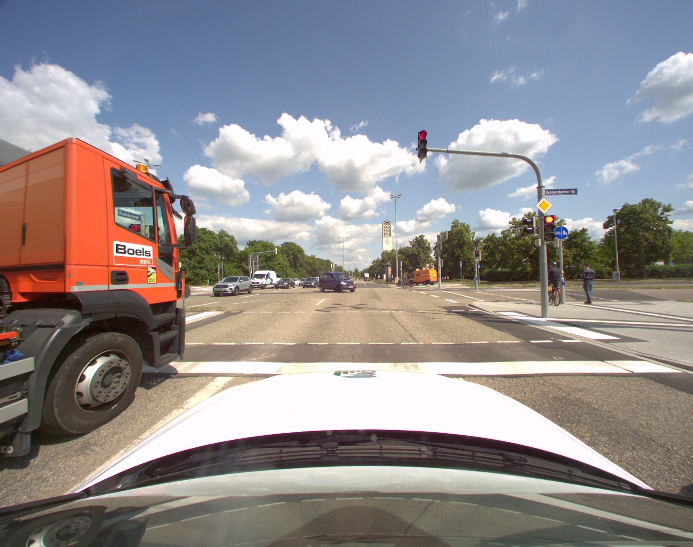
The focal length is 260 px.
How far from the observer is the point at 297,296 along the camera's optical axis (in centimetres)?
1842

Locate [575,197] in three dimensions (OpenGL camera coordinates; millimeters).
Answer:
(6706, 2194, -7770)

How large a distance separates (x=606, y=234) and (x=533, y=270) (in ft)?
31.2

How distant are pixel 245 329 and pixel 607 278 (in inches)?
1980

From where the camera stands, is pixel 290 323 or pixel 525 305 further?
pixel 525 305

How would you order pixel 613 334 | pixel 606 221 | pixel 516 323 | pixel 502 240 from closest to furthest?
pixel 613 334
pixel 516 323
pixel 606 221
pixel 502 240

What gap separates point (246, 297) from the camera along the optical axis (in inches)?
721

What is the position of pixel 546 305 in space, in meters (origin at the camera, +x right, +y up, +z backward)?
(8.30, -1.40, -11.01)

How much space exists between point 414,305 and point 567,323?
5592 mm

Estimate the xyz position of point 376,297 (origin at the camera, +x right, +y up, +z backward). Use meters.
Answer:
(1.56, -1.58, -16.06)

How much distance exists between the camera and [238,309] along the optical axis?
11.4 meters

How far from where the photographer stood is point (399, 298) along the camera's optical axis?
49.6ft

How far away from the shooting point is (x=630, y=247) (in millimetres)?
31319

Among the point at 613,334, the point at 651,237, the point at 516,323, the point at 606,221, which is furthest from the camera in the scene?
the point at 606,221

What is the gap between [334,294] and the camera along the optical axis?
19433 mm

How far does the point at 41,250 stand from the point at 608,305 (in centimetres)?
1553

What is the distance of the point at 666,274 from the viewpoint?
1411 inches

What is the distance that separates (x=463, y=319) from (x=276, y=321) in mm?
5999

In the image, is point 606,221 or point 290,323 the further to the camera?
point 606,221

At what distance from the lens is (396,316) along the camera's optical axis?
9049 millimetres

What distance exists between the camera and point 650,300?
39.1 ft

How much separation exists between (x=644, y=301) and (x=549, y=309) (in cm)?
584

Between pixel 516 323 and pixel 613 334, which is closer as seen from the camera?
pixel 613 334
